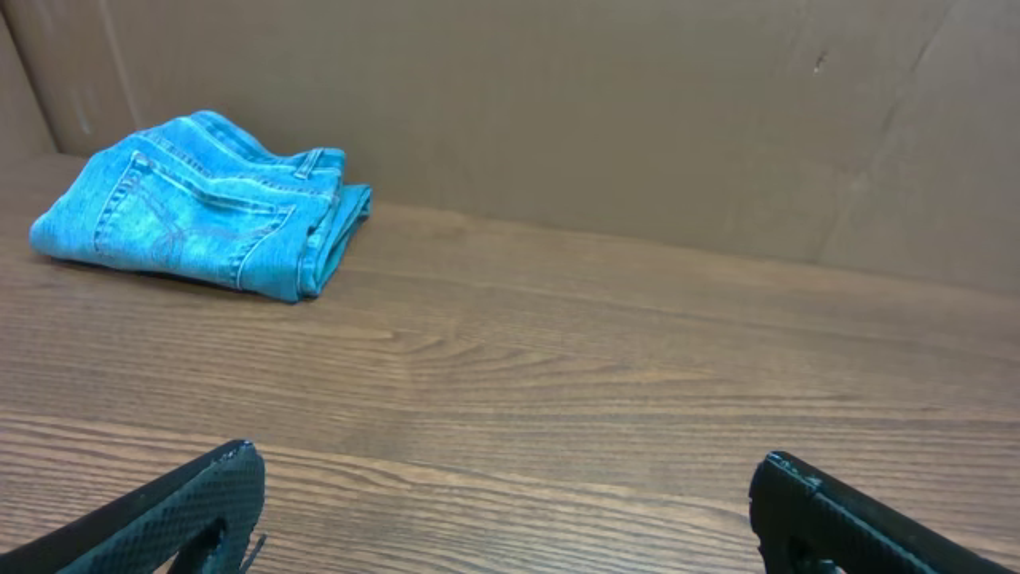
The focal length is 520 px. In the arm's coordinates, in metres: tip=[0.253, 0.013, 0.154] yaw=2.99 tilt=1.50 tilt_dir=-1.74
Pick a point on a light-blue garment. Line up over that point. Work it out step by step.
Light-blue garment: at (188, 206)
Spot straight below the gripper: below the picture
Offset right in the picture ≈ -0.258 m
Offset up in the picture ≈ 0.347 m
Picture right, in the arm's axes = (cos(yaw), sin(yaw)) = (cos(2.99), sin(2.99)) = (-0.989, 0.151)
Picture up, in the arm's axes = (-sin(yaw), cos(yaw)) = (-0.151, -0.989)
Move = offset right × picture right + offset up × picture up = -0.258 × (-0.989, 0.151) + 0.347 × (-0.151, -0.989) = (0.203, -0.382) m
New position = tip + move = (0.253, 0.013) + (0.203, -0.382) = (0.456, -0.369) m
Distance to move = √(0.203² + (-0.382)²) = 0.433 m
Lined up before the move (within 0.02 m)? 0.433 ≥ 0.02, so no
